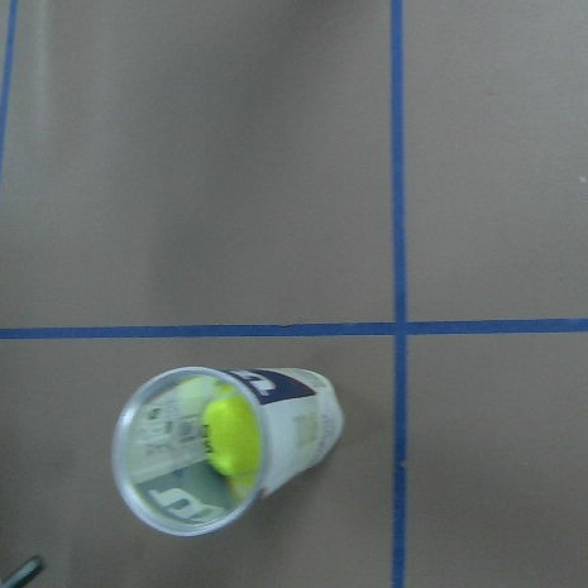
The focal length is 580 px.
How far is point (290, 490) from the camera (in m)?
0.464
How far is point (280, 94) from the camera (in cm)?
51.7
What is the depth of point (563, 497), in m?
0.414
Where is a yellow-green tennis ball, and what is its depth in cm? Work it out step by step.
Position in the image: (228, 417)
Edges: (223, 395), (239, 475)
Apparent size = √((239 - 223)² + (475 - 395)²) = 82 px
Physical size ≈ 4.6 cm
Distance from the camera = focal length · physical size / apparent size = 580 · 4.6 / 82 = 32.5 cm
